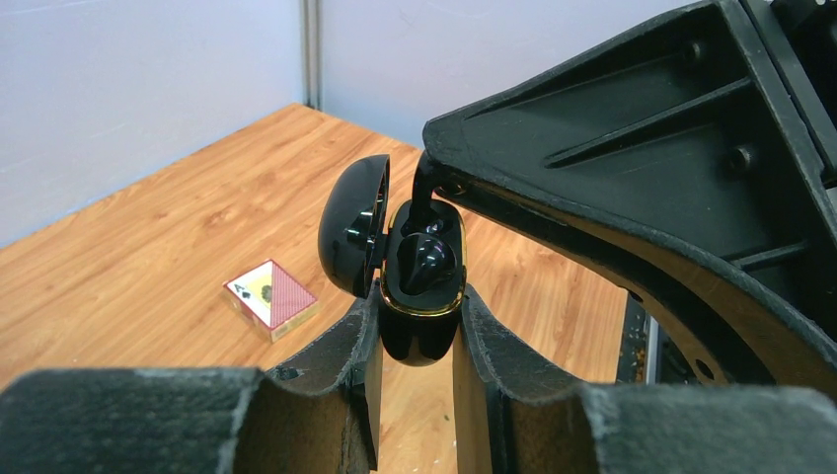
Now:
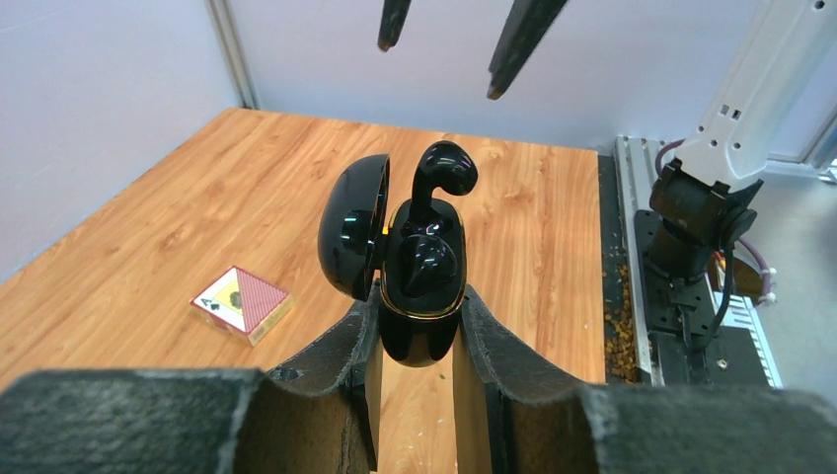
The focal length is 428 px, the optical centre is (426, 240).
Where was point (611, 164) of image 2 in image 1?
hidden
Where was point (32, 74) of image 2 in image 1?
[136, 40]
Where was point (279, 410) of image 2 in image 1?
on the gripper
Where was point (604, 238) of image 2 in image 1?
[627, 319]
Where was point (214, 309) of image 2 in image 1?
[245, 297]
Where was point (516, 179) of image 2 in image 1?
hidden
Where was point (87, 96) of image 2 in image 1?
[175, 68]
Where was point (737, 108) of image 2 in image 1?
moved
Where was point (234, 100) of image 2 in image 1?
[300, 96]
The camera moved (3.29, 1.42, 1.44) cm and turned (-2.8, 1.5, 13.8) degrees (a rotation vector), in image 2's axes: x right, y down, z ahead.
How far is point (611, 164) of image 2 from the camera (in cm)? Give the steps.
Same point in image 1: hidden, so can't triangulate
Depth ≈ 71.1 cm
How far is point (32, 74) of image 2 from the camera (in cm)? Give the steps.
Same point in image 1: (136, 40)
Lens distortion: small
With the camera's turn undone = (136, 40) rotated by (2.8, -1.5, -13.8) degrees = (69, 90)
Disparity in x = 69 - 32 = 37 px
Pixels from centre = 69 - 426 = -357 px
Depth = (focal length * move right - pixels from centre * move ahead) / disparity = (428 * 3.29 - (-357) * 1.44) / 37 = (1408.12 - (-514.08)) / 37 = 1922.2 / 37 = 52.0 cm
